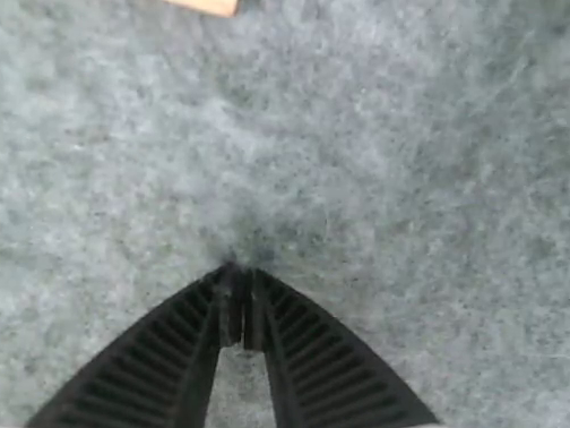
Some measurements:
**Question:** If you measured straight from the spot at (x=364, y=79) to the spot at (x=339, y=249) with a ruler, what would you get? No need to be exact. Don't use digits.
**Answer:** four centimetres

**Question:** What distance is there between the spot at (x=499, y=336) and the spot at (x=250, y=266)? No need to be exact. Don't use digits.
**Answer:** seven centimetres

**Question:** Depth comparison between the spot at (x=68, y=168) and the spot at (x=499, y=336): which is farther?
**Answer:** the spot at (x=499, y=336)

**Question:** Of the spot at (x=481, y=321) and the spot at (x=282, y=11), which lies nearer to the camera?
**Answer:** the spot at (x=282, y=11)

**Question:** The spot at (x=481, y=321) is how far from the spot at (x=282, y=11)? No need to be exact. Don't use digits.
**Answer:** nine centimetres

